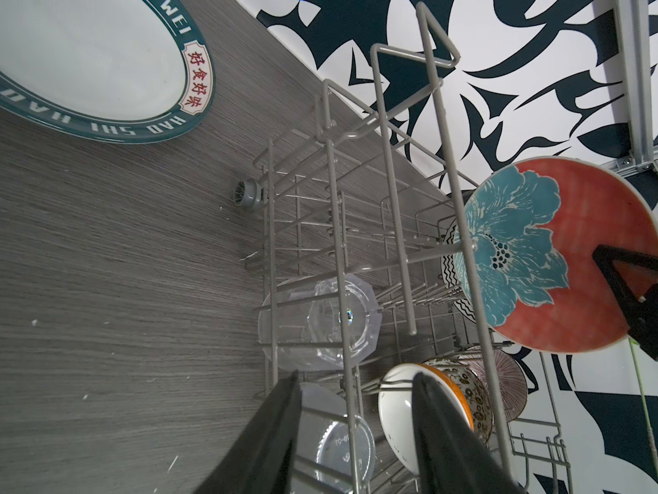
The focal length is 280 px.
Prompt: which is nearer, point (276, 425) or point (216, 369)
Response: point (276, 425)

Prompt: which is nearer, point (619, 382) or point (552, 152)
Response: point (619, 382)

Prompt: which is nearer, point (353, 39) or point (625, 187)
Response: point (625, 187)

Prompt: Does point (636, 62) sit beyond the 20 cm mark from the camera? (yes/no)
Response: yes

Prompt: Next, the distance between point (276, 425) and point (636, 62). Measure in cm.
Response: approx. 70.8 cm

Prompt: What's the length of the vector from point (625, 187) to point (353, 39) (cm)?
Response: approx. 42.2 cm

